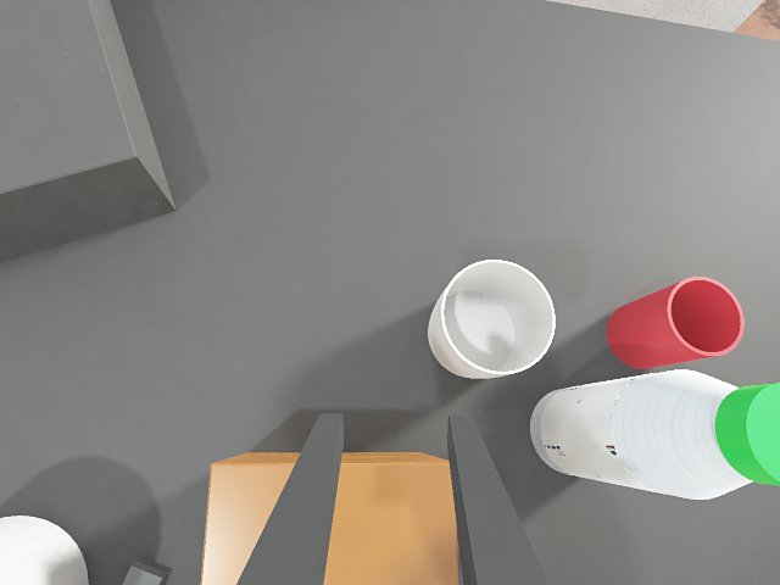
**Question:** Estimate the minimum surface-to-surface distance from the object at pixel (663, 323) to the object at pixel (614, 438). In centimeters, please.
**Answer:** 3.0 cm

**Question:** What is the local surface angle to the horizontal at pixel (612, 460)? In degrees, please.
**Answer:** 90 degrees

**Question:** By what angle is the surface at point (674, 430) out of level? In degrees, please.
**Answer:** 70 degrees

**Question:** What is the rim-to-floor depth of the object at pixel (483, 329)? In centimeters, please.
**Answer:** 4.9 cm

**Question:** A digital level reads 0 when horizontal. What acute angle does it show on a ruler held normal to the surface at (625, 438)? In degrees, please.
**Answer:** 0 degrees

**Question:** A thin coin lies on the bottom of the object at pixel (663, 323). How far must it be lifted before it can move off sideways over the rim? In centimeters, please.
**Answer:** 5.7 cm

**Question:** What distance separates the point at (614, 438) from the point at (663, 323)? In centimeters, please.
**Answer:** 8.3 cm

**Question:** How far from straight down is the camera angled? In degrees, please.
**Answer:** 16 degrees

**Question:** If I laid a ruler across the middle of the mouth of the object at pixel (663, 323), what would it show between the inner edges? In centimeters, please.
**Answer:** 3.7 cm

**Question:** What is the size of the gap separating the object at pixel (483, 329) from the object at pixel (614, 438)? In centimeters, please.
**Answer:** 2.6 cm

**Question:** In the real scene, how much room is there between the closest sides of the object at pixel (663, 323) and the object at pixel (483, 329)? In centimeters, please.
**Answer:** 5.6 cm

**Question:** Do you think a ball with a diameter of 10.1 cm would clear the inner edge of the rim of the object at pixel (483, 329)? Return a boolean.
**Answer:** False

